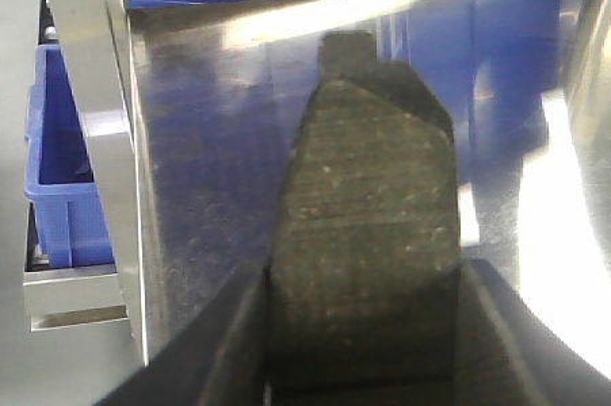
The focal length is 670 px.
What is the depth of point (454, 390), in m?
0.11
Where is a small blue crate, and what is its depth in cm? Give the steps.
Position in the image: (62, 144)
Opposite edges: (33, 85), (81, 266)
Apparent span = √((81 − 33)² + (266 − 85)²) = 187 px
Real span ≈ 29.6 cm
Depth = focal length × real span ÷ apparent span = 670 × 29.6 ÷ 187 = 106.1 cm
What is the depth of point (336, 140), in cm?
11.8
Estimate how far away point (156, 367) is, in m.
0.08
